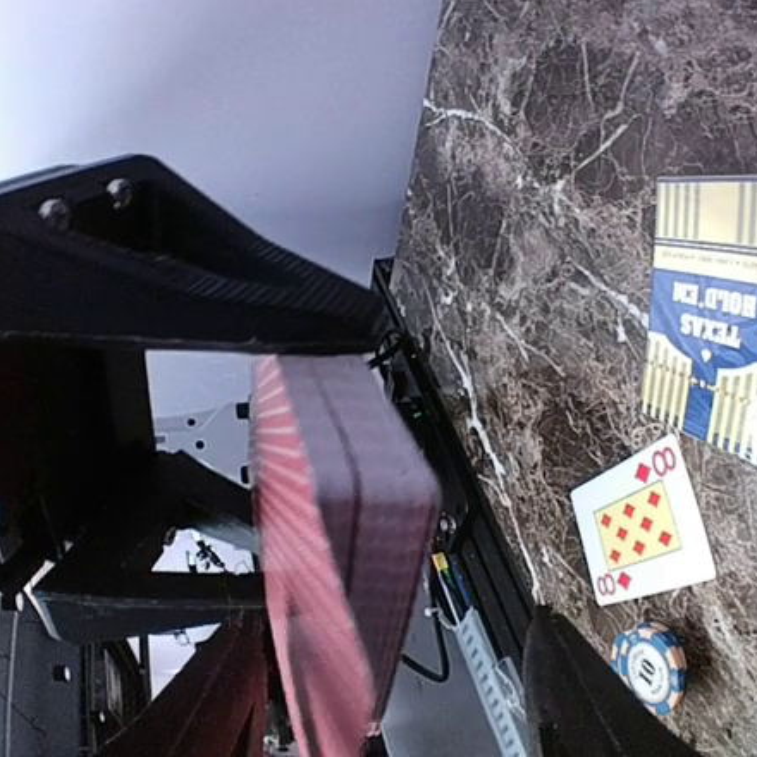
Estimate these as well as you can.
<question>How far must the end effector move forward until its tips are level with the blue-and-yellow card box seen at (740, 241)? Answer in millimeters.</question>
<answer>99mm</answer>
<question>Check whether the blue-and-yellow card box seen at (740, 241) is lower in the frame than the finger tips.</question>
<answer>No</answer>
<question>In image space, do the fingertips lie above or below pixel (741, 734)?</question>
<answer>Above</answer>
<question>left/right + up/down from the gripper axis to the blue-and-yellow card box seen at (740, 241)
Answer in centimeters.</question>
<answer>Right 10.9cm; up 4.7cm</answer>
